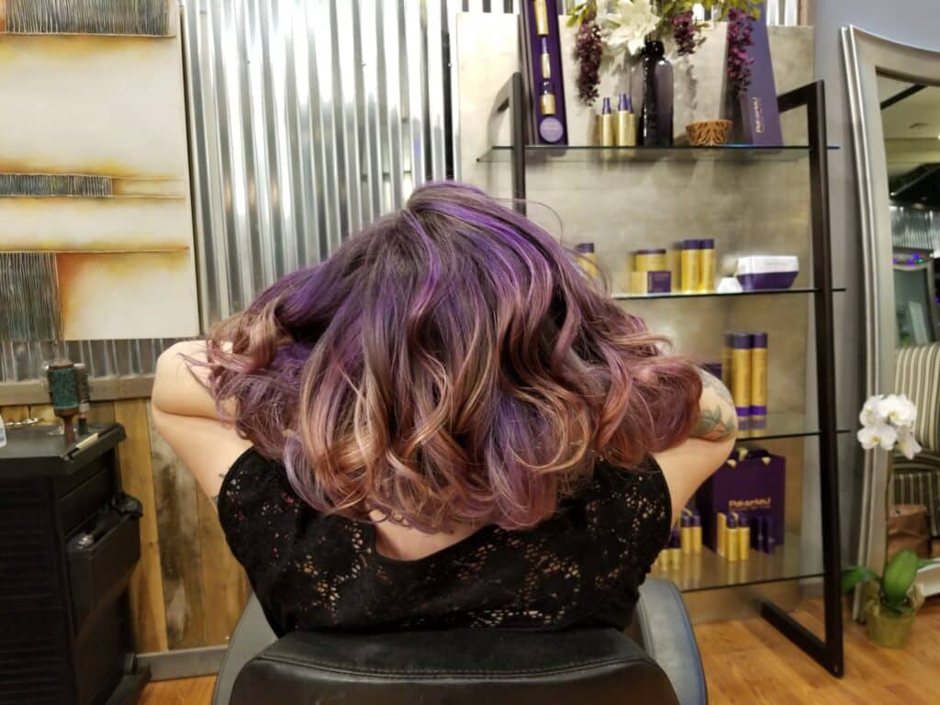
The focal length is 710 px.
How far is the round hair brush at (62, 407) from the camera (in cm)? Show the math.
Edges: (59, 361), (72, 443)
Physical span parallel to the image plane: about 21.1 cm
Span in the image = sqrt((72 - 59)^2 + (443 - 361)^2) = 83 px
Distance = focal length * physical span / span in the image = 710 * 21.1 / 83 = 180.5 cm
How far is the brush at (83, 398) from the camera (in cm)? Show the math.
Edges: (81, 362), (85, 432)
Physical span parallel to the image plane: about 18.9 cm
Span in the image = sqrt((85 - 81)^2 + (432 - 362)^2) = 70 px
Distance = focal length * physical span / span in the image = 710 * 18.9 / 70 = 191.7 cm
